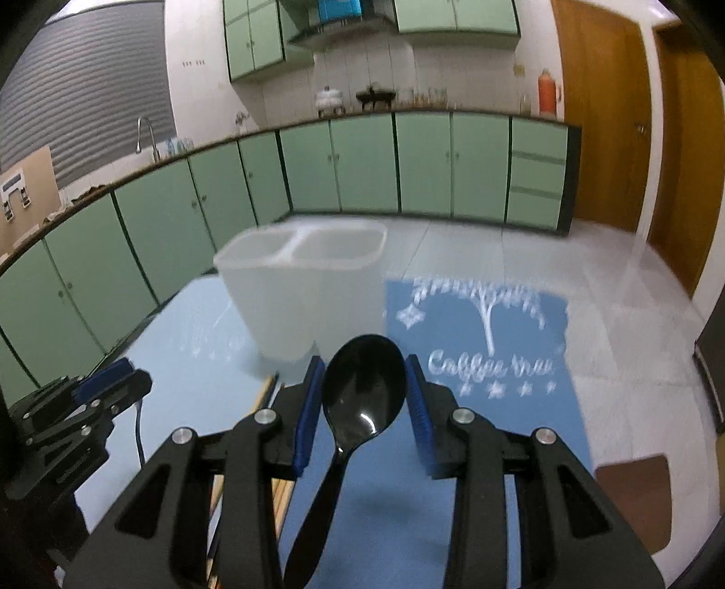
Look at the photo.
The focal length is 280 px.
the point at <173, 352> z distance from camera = 306mm.
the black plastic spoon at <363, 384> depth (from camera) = 116mm.
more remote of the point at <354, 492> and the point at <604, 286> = The point at <604, 286>.
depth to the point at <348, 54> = 1713mm.
